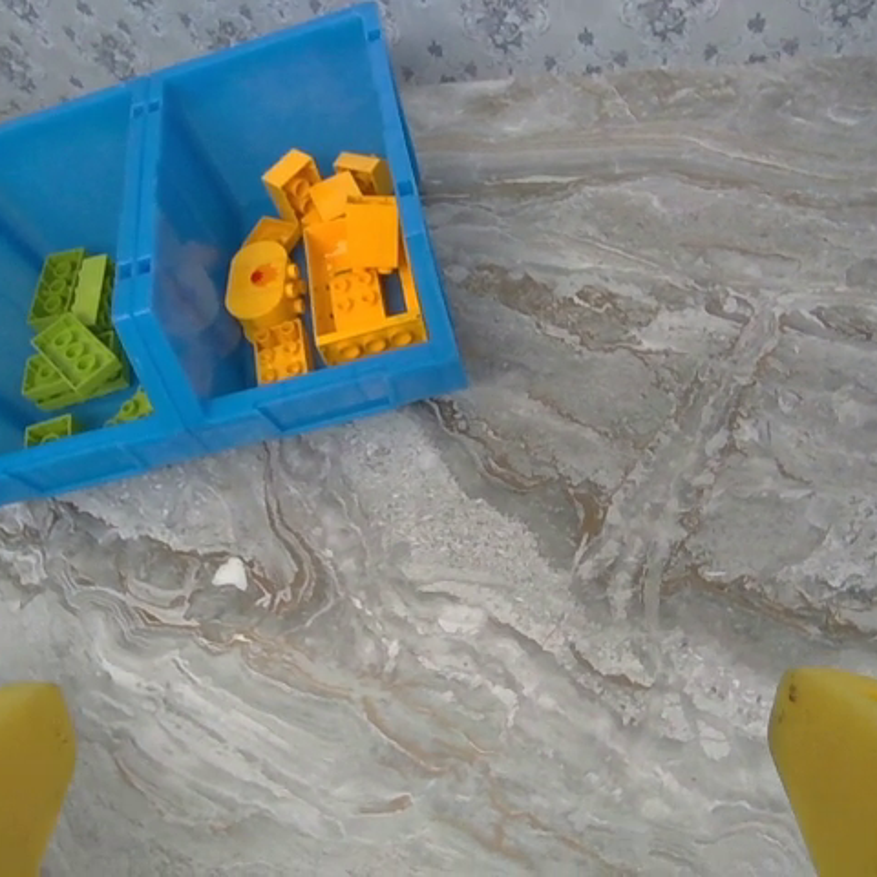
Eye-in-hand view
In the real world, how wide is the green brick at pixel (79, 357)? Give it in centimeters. 3.4 cm
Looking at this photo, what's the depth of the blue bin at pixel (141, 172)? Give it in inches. 16.0 in
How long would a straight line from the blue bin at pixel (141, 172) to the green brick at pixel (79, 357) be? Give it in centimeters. 12.3 cm
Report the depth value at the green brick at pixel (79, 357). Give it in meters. 0.450 m
